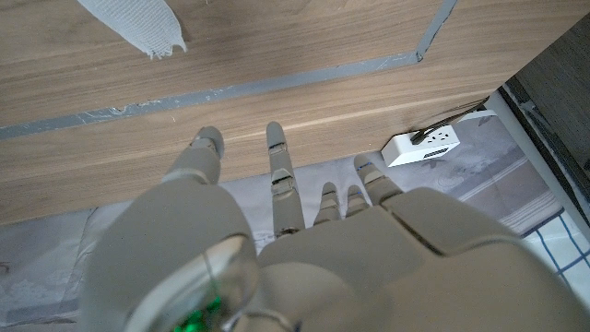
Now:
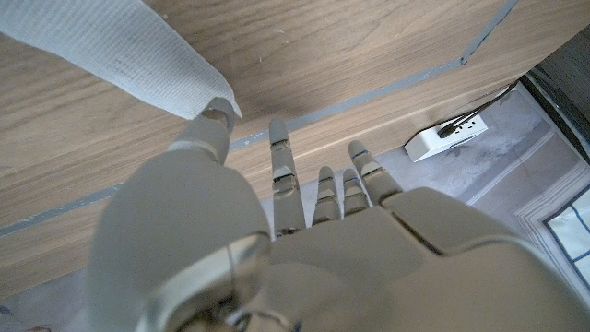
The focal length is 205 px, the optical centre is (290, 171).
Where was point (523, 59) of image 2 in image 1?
[486, 72]
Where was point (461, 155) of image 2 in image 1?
[436, 167]
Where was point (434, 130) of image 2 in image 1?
[408, 136]
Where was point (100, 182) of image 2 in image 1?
[64, 105]
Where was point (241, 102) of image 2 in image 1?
[196, 47]
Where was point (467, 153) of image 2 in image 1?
[442, 167]
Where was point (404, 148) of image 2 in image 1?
[380, 152]
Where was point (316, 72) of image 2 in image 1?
[265, 30]
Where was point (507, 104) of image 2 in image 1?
[485, 126]
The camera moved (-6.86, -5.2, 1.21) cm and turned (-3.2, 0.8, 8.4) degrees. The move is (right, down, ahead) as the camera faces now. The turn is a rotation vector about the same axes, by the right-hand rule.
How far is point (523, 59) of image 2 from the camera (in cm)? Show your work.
Same point in image 1: (486, 72)
Lens distortion: small, but non-square pixels can throw off triangulation
Estimated depth ≈ 31.0 cm
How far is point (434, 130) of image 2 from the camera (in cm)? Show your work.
Same point in image 1: (408, 136)
Lens distortion: small
With the camera's turn undone = (408, 136) rotated by (3.2, -0.8, -8.4) degrees = (399, 108)
Parallax in x = 399 - 434 = -35 px
Pixels from centre = 399 - 290 = 109 px
Depth = (focal length * move right - pixels from centre * move ahead) / parallax = (205 * (-6.86) - 109 * 1.21) / (-35) = (-1406.3 - 131.89) / (-35) = -1538.19 / (-35) = 43.9 cm
